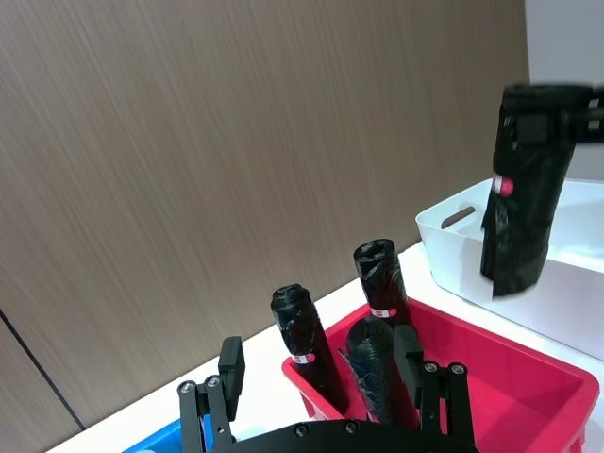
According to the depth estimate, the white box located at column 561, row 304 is 38.4 centimetres from the camera.
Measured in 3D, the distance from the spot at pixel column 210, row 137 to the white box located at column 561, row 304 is 46.6 centimetres.
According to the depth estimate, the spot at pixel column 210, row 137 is 51.7 centimetres from the camera.
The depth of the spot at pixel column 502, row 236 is 27.6 centimetres.
